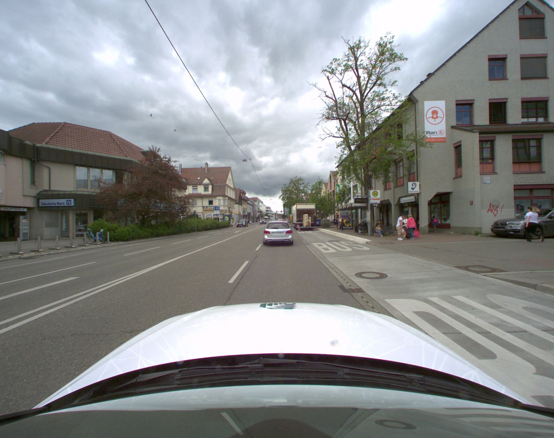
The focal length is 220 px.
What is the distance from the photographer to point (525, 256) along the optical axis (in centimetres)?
720

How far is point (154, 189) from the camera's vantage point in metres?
19.3

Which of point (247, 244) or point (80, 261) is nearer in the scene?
point (80, 261)

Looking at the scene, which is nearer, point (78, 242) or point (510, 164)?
point (510, 164)

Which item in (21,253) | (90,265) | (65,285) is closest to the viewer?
(65,285)

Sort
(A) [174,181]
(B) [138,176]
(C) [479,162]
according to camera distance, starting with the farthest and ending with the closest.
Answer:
(A) [174,181] → (B) [138,176] → (C) [479,162]

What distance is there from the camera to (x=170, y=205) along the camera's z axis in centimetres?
2316

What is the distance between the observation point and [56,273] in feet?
21.8

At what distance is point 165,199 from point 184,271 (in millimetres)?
19109

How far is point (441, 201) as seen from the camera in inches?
699

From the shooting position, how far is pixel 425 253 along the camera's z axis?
8.47m

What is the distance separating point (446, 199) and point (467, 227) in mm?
6012

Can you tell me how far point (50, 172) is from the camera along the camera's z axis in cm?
1979

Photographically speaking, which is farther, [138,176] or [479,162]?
[138,176]

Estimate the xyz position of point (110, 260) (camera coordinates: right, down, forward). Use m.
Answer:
(-6.82, 1.66, 9.02)

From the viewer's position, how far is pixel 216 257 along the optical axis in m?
9.08

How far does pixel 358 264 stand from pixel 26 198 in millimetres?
26793

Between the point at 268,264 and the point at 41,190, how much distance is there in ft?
78.9

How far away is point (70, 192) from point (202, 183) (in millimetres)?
34051

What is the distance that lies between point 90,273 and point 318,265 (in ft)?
22.8

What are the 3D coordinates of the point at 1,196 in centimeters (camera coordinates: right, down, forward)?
(-2044, -167, 1625)

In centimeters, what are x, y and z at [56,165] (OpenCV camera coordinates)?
(-2016, -478, 2006)

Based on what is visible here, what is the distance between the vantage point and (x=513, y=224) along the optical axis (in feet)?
40.6
